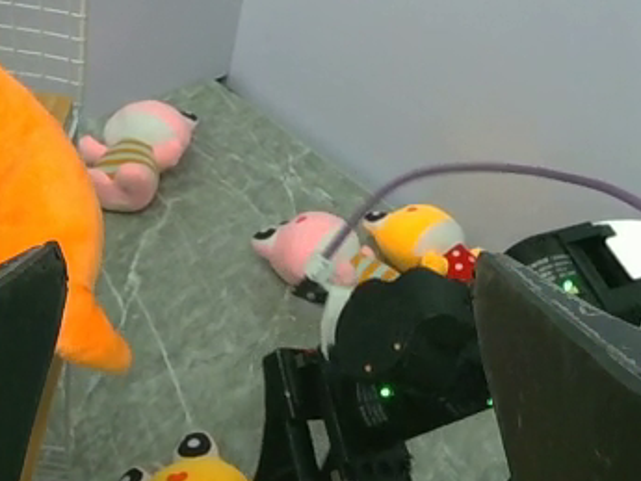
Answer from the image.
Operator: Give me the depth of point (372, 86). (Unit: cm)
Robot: 101.4 cm
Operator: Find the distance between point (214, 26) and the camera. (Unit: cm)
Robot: 108.4 cm
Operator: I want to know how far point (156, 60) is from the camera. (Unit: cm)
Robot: 103.3 cm
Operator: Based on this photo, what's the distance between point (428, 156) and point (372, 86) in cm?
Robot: 12.6 cm
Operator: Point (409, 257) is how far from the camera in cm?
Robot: 87.4 cm
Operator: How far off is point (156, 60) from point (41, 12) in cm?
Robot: 24.0 cm
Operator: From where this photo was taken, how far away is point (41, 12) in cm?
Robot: 80.8 cm
